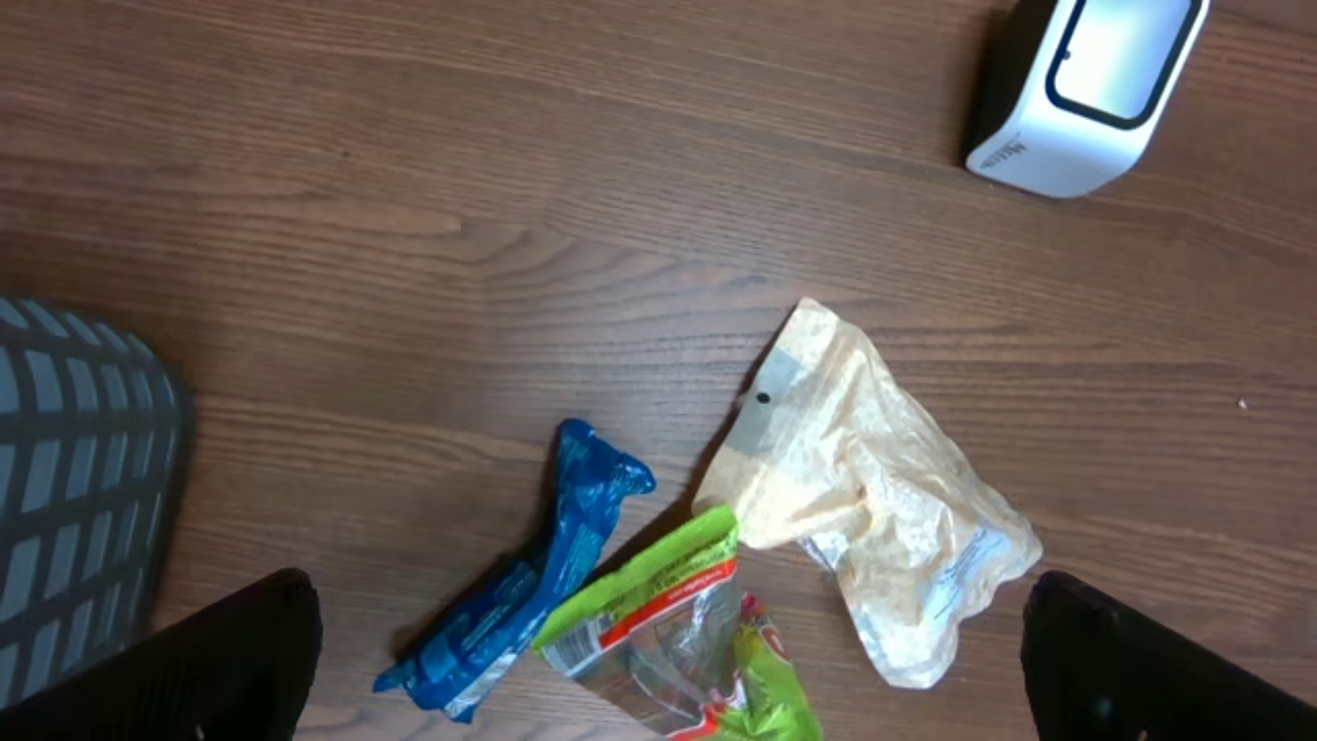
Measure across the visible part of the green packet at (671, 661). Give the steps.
Actual size ≈ 10.4 cm
Opposite edges: (596, 692), (770, 621)
Size in the image = sqrt((770 - 596)^2 + (692 - 621)^2) = 188 px
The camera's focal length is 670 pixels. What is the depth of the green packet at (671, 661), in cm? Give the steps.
Distance = focal length * actual size / size in the image = 670 * 10.4 / 188 = 37.1 cm
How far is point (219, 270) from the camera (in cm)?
36.7
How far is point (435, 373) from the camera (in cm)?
38.5
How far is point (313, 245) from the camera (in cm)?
37.6
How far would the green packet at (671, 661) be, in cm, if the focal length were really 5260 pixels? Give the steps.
Distance = focal length * actual size / size in the image = 5260 * 10.4 / 188 = 291.0 cm
